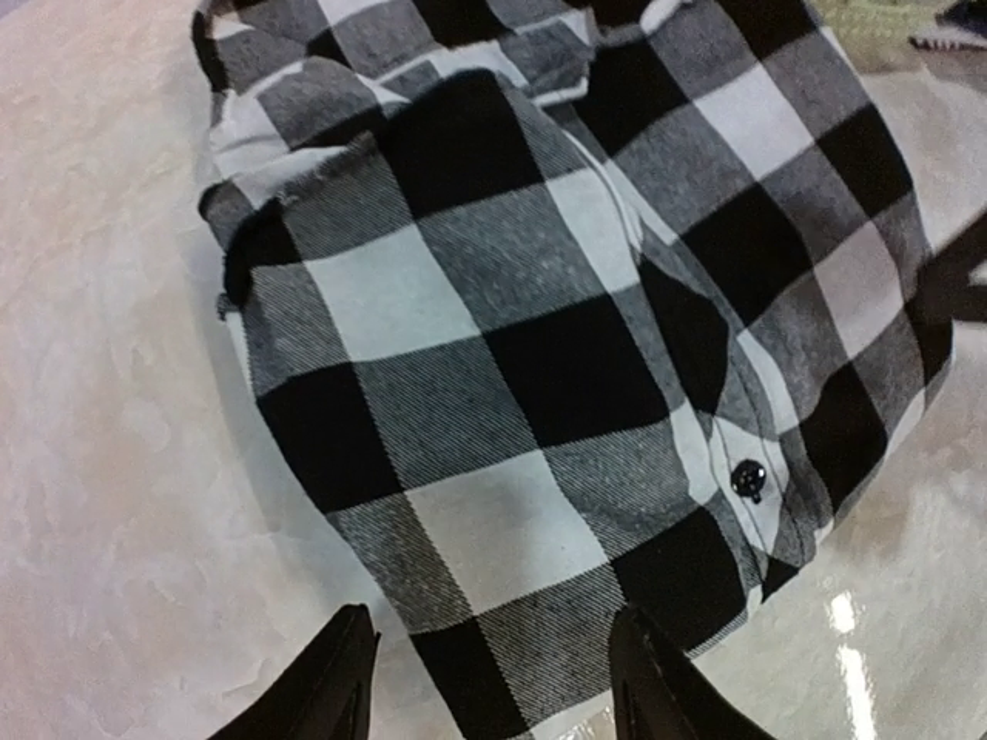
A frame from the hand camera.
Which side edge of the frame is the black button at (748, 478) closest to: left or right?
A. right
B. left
A
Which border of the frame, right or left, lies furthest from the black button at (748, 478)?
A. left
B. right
A
